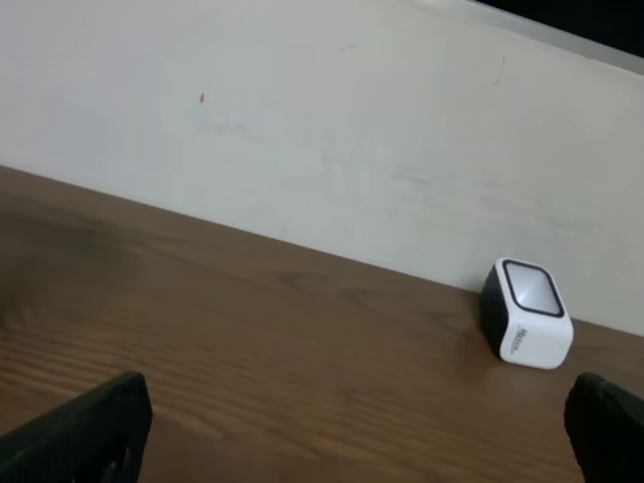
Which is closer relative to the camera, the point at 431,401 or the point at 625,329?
the point at 431,401

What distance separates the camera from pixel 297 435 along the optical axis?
34.4 cm

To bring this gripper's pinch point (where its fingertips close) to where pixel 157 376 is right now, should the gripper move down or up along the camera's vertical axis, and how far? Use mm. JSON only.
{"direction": "down", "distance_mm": 76}

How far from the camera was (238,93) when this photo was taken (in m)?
0.555

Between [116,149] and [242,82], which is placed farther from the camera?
[116,149]

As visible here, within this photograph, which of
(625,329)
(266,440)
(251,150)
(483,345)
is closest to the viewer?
(266,440)

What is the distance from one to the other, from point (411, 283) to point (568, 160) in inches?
10.53

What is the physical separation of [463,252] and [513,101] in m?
0.214

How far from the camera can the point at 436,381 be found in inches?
17.27

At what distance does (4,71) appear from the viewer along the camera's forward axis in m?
0.574

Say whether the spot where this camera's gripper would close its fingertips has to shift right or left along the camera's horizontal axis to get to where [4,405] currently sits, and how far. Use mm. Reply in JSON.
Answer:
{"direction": "left", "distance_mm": 222}

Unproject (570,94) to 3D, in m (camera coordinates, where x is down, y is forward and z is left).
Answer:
(-0.182, 0.513, -0.308)

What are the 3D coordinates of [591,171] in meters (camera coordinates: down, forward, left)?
(-0.094, 0.549, -0.358)

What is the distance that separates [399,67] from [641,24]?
29.6 centimetres

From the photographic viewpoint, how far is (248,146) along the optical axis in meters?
0.580

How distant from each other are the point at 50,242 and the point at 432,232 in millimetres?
464

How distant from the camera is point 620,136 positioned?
527mm

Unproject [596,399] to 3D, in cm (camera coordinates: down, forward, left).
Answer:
(3.1, 8.0, -5.3)

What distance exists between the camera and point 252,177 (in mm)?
596

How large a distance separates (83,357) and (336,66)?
0.405 m

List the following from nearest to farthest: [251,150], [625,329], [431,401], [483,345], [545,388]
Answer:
[431,401]
[545,388]
[483,345]
[251,150]
[625,329]

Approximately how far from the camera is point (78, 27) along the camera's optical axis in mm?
545

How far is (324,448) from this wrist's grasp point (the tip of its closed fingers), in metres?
0.275

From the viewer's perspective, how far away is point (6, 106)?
59.1 cm

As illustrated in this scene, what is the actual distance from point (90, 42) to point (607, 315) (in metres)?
0.812

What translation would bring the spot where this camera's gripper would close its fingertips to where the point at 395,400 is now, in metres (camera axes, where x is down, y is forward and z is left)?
(0.115, 0.307, -0.062)
